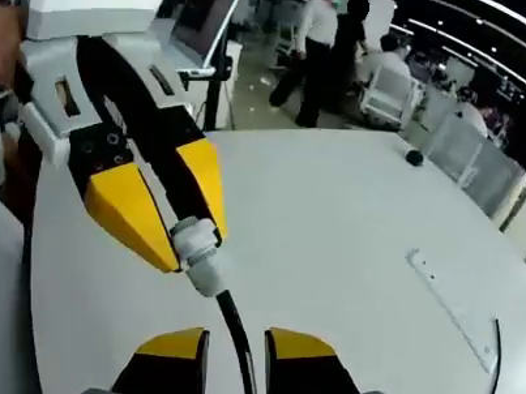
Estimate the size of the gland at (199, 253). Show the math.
Actual size ≈ 3.5 cm
Edges: (190, 217), (210, 296)
Apparent size = sqrt((210 - 190)^2 + (296 - 217)^2) = 81 px
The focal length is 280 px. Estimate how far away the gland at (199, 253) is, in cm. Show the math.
Distance = focal length * actual size / apparent size = 280 * 3.5 / 81 = 12.1 cm
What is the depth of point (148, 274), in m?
0.310
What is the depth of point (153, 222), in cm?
10.8
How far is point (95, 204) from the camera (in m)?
0.103
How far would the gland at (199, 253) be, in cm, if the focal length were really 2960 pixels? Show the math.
Distance = focal length * actual size / apparent size = 2960 * 3.5 / 81 = 127.9 cm
